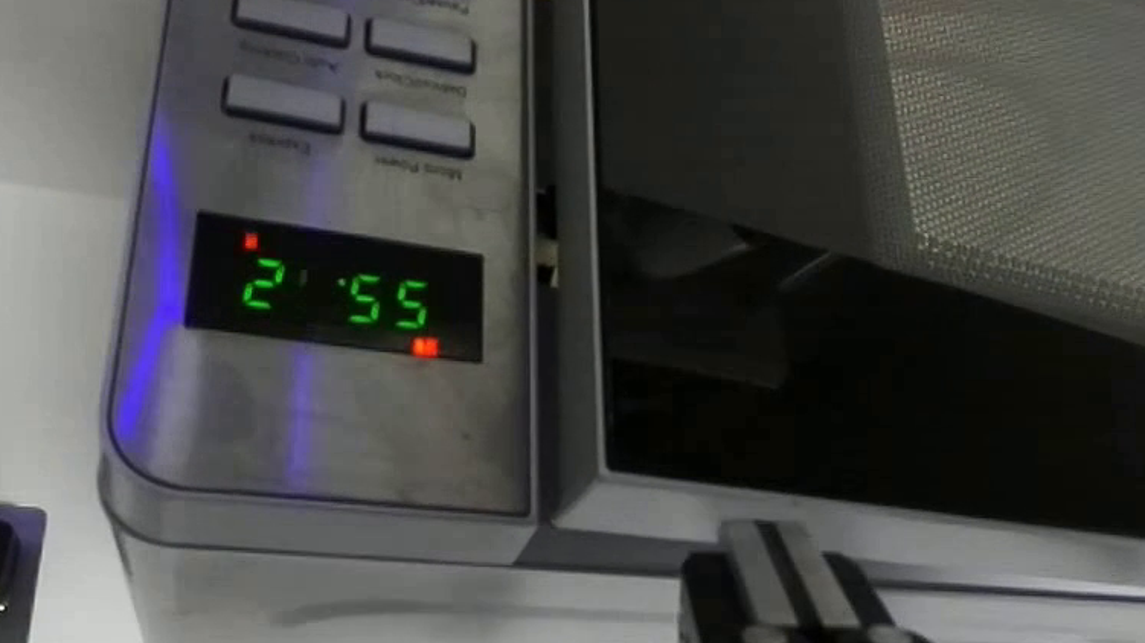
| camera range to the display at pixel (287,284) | 20 centimeters |
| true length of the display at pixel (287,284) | 5 centimeters |
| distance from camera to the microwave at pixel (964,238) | 23 centimeters |
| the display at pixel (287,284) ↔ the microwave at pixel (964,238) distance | 15 centimeters |
